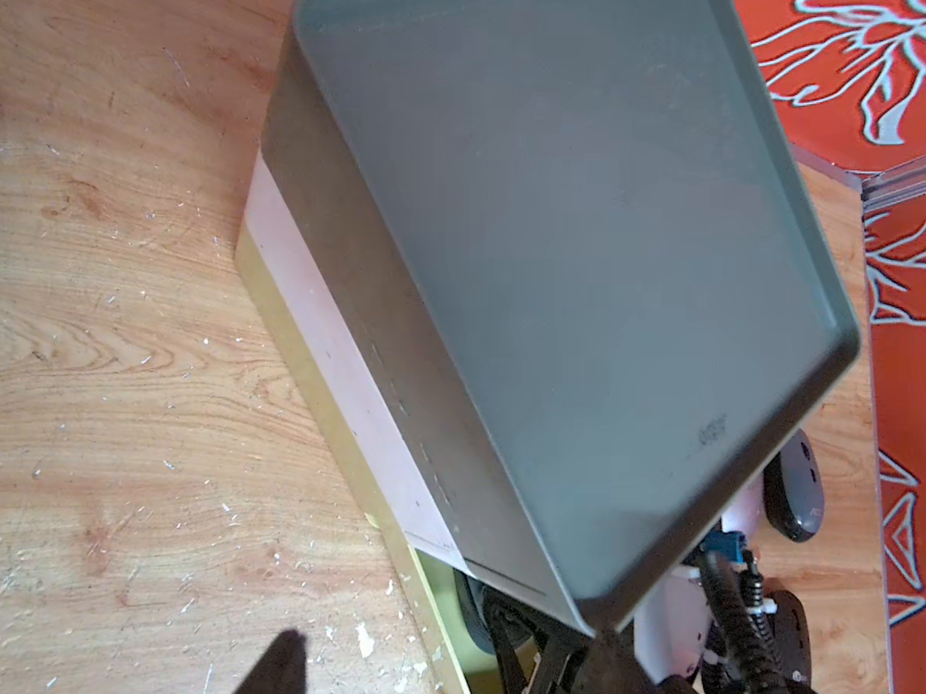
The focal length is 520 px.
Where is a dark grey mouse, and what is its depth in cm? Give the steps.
Position in the image: (792, 474)
Edge pixels: (764, 486), (822, 485)
Apparent size = sqrt((822 - 764)^2 + (486 - 485)^2) = 58 px
True size: about 6.0 cm
Depth = focal length * true size / apparent size = 520 * 6.0 / 58 = 53.8 cm
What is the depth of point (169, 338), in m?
0.309
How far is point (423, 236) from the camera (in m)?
0.155
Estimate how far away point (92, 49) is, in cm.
30.7
